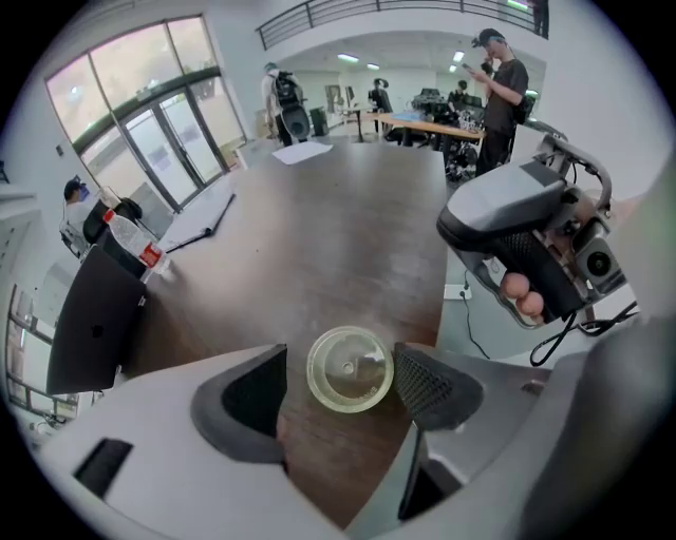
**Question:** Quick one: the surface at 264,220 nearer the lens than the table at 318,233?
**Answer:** No

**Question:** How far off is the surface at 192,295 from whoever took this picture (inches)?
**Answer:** 9.8

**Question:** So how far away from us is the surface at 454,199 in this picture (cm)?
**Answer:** 6.5

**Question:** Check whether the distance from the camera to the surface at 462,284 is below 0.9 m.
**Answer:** No

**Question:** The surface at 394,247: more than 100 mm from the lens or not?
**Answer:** Yes

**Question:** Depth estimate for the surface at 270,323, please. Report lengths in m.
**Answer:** 0.205

